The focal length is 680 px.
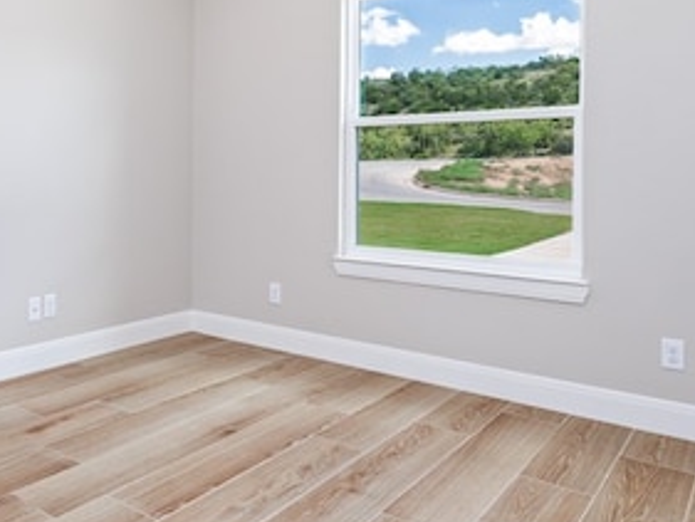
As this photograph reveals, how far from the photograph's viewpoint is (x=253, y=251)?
4.29 metres

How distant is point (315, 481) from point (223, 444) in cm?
44

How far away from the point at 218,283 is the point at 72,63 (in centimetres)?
170

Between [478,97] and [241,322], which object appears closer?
[478,97]

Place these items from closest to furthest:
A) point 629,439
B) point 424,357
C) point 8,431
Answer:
1. point 8,431
2. point 629,439
3. point 424,357

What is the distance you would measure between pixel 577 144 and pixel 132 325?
2585 millimetres

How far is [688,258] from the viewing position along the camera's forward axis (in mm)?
3189

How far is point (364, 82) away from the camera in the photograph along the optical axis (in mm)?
3942

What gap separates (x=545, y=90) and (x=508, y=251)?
0.79m

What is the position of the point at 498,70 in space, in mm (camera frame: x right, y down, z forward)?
(714, -959, 3558)

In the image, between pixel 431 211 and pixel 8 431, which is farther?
pixel 431 211

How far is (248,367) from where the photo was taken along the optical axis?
3.84 m

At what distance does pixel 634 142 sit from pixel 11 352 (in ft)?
10.0

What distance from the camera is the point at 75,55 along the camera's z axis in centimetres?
348

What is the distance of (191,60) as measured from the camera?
14.2ft

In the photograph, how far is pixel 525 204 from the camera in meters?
3.58

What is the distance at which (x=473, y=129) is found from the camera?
366 centimetres

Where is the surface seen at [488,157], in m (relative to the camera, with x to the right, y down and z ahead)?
(0.67, -0.54, 3.64)

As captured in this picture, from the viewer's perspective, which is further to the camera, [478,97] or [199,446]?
[478,97]

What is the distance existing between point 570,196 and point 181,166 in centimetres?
227

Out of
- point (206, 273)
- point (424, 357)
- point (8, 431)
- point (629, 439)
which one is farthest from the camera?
point (206, 273)

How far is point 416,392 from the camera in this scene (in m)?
3.62

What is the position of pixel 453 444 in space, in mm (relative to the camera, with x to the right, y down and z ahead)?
(378, 704, 3006)
